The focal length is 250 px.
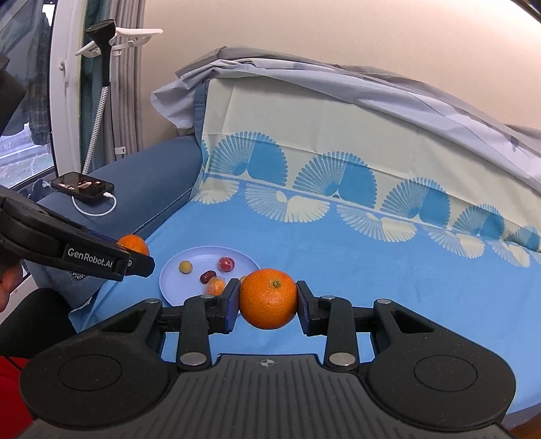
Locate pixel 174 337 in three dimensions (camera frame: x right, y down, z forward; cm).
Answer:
(-14.1, 16.6, 33.7)

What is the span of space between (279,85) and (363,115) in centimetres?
28.5

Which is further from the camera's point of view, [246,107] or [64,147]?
[64,147]

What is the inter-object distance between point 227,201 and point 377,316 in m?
0.737

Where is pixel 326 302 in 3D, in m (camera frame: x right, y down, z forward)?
(0.024, 0.031, 0.100)

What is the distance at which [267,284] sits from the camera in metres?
0.128

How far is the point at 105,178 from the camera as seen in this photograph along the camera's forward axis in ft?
1.615

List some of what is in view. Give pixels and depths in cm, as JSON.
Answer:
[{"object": "plate", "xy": [176, 284], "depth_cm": 45.8}]

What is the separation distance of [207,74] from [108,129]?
0.465 m

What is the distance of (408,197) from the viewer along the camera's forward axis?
75.0cm

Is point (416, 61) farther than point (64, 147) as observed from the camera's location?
No

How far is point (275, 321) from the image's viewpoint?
0.122 m

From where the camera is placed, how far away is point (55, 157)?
858mm

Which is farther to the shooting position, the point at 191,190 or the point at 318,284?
the point at 191,190

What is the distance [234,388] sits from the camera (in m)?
0.047

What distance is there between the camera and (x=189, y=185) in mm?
761

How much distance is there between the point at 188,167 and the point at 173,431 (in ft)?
2.565

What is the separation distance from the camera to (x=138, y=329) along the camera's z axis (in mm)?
68
